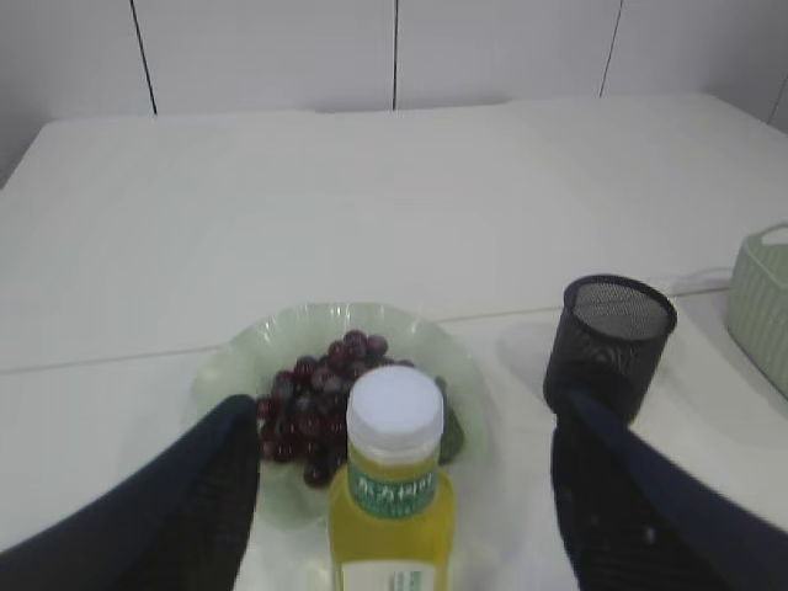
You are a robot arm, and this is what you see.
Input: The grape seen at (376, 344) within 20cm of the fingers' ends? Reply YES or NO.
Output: NO.
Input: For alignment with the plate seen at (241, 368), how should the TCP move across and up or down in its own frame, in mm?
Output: 125mm to the left, 169mm down.
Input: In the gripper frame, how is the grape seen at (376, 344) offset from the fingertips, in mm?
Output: 19mm to the left, 146mm down, 319mm forward.
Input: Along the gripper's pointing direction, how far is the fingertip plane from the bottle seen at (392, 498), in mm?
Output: About 107mm.
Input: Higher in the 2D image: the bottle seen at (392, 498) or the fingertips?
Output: The fingertips.
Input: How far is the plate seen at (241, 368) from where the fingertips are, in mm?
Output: About 384mm.
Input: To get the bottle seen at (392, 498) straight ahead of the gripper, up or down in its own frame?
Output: Down.
